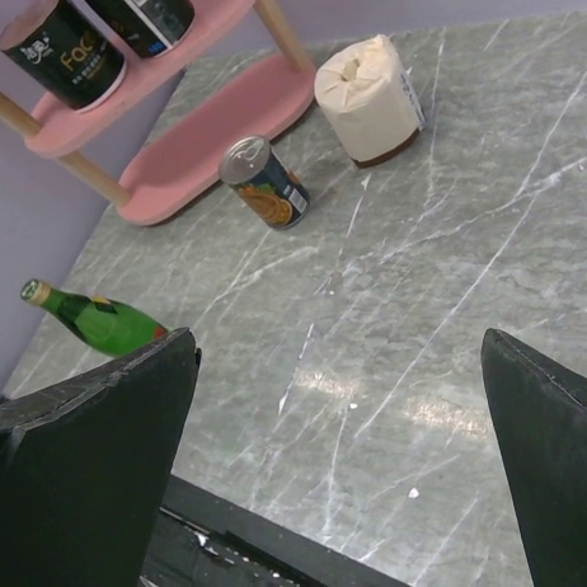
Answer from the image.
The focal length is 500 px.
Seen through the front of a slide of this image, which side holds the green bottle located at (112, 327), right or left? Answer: left
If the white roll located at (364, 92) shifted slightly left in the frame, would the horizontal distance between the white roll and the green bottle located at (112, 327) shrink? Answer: yes
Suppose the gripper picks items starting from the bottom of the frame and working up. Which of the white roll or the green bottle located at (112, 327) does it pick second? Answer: the white roll
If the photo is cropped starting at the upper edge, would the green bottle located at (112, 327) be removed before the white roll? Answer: no
